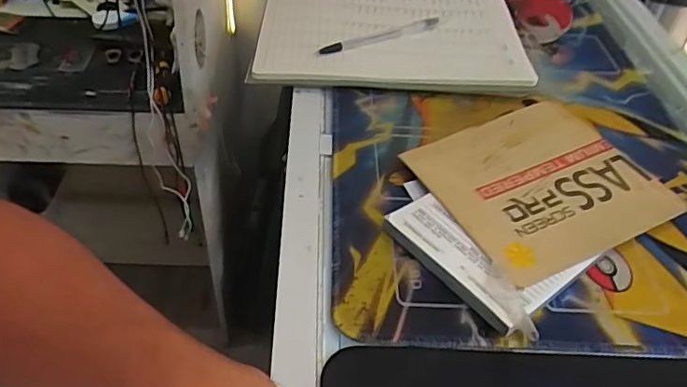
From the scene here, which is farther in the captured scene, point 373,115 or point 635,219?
point 373,115

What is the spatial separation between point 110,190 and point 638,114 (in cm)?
89.7

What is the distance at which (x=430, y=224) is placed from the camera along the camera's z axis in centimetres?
36.5

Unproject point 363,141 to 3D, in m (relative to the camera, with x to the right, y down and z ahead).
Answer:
(0.016, -0.043, 0.443)

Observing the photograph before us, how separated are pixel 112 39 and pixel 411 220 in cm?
90.4

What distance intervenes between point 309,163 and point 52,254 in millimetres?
192

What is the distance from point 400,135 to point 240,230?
2.681 feet

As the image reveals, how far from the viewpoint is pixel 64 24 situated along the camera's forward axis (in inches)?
43.52

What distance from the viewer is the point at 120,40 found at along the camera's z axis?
1.035m

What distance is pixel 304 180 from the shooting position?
0.402m

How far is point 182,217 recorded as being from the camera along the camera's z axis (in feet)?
3.490

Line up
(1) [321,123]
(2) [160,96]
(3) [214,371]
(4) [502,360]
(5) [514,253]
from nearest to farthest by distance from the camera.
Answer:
1. (3) [214,371]
2. (4) [502,360]
3. (5) [514,253]
4. (1) [321,123]
5. (2) [160,96]

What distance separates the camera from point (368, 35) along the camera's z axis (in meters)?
0.545

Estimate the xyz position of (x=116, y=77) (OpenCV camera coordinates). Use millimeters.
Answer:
(-424, -216, 976)

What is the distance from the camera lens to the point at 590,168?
0.418 metres

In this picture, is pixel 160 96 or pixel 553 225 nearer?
pixel 553 225

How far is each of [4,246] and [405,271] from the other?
23.7 cm

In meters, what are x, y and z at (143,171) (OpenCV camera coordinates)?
(-0.380, -0.042, 0.990)

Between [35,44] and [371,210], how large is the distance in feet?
3.292

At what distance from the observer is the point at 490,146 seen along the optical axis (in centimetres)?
43.0

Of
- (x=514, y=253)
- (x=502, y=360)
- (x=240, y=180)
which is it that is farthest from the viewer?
(x=240, y=180)

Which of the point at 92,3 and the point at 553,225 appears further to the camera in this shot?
the point at 92,3

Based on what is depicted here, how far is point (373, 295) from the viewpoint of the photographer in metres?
0.331
